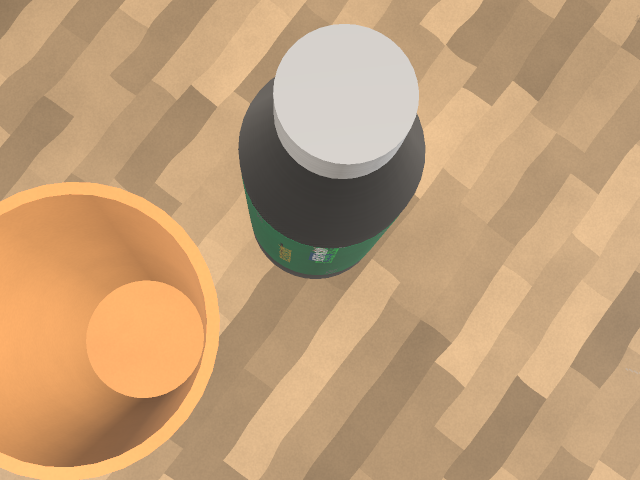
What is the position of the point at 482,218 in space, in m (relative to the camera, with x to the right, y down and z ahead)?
(0.062, -0.008, 0.298)

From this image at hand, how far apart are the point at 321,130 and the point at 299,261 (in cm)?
9.4

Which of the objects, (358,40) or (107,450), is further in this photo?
(107,450)

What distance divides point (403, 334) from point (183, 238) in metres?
0.128

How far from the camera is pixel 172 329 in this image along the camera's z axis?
0.924 feet

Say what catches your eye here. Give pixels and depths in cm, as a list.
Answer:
- cup (97, 330): 28.0 cm

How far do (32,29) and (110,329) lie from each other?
121mm

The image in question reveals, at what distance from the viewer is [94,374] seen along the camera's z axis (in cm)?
27.5

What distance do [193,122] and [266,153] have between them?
0.403 ft

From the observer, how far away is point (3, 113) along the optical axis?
0.966ft

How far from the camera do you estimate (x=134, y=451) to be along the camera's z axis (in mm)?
176

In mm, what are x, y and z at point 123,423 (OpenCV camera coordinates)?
(-57, 54, 227)

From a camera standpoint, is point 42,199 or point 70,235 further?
point 70,235

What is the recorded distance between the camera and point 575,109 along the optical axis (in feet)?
1.006

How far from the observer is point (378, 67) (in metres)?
0.160

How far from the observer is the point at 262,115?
0.186 m

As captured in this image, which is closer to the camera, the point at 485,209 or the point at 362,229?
the point at 362,229

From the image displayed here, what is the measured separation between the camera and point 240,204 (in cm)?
29.4
